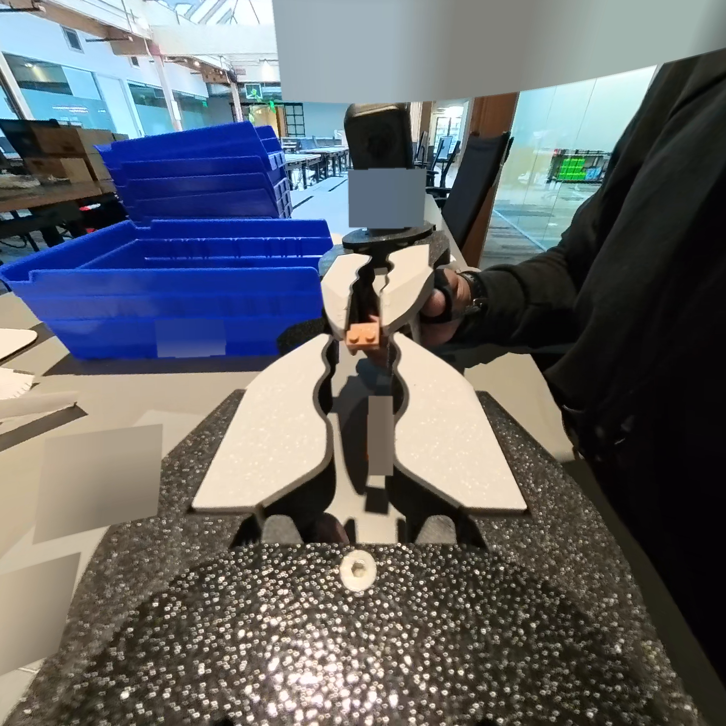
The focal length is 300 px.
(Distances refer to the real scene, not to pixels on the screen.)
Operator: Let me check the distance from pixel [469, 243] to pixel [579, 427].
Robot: I get 1.55 metres.
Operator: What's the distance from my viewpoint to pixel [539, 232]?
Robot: 3.60 metres.
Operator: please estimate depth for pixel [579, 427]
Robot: 0.25 metres or so.
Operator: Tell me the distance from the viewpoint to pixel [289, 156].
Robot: It's about 4.96 metres away.
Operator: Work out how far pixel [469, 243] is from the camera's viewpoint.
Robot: I'd estimate 1.59 metres.
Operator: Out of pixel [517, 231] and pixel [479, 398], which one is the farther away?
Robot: The farther one is pixel [517, 231].
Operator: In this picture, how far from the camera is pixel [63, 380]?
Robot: Roughly 0.30 metres from the viewpoint.
